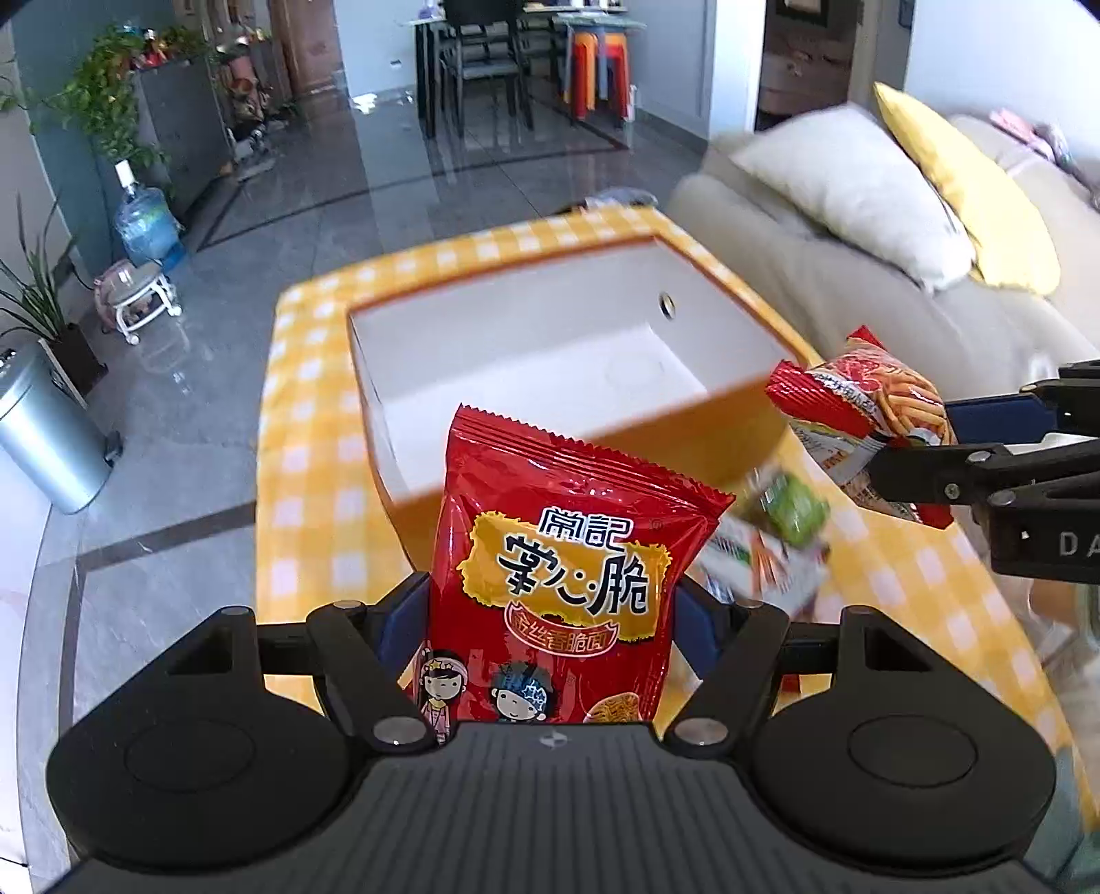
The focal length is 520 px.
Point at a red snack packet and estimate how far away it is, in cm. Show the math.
Position in the image: (567, 544)
Edges: (433, 567), (670, 638)
Apparent span = sqrt((670 - 433)^2 + (638 - 567)^2) = 247 px
Real span ≈ 6.7 cm
Depth = focal length * real span / apparent span = 520 * 6.7 / 247 = 14.1 cm
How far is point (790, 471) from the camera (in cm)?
36.6
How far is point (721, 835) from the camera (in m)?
0.041
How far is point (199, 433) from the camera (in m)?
1.028
